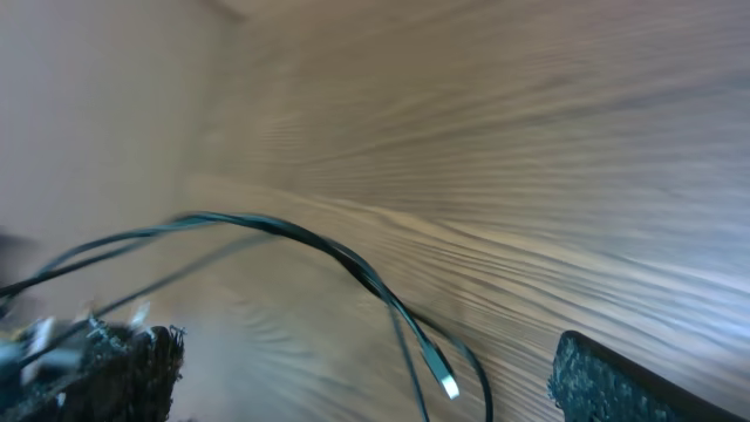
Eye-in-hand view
distance from fingertips to the plug:
215 millimeters
